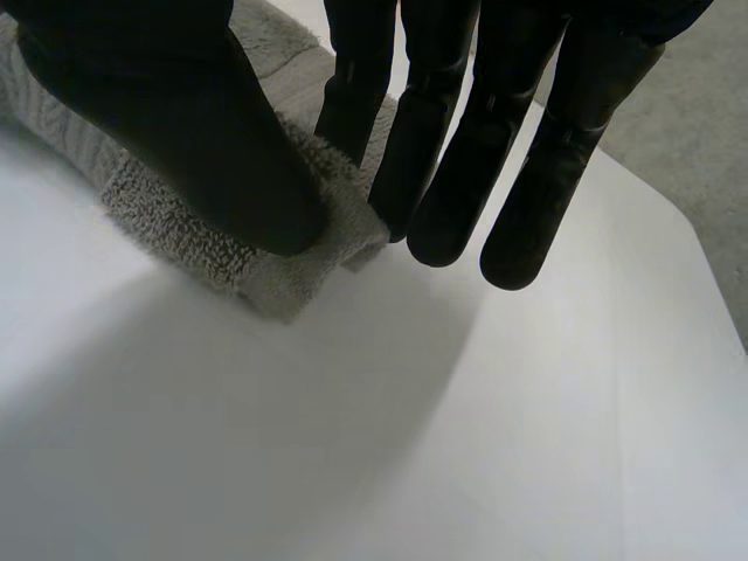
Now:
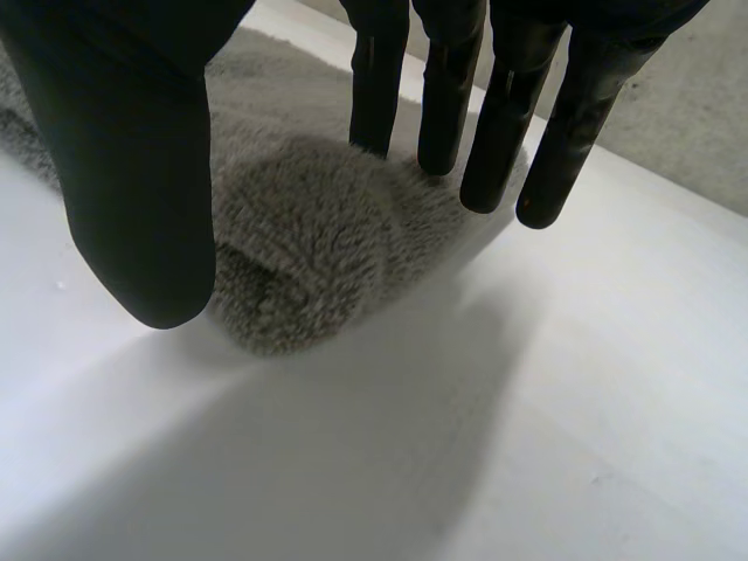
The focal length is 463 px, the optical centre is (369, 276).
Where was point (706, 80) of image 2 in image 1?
out of view
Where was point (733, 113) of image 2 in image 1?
out of view
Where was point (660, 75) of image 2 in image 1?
out of view
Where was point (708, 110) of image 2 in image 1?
out of view
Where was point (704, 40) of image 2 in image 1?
out of view
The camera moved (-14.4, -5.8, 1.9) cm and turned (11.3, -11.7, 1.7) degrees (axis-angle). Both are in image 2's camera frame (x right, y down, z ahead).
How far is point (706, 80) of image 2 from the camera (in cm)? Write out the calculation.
In image 1: out of view, so can't triangulate
Estimated depth ≈ 51.2 cm
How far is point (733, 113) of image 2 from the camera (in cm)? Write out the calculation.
In image 1: out of view, so can't triangulate
Estimated depth ≈ 50.9 cm
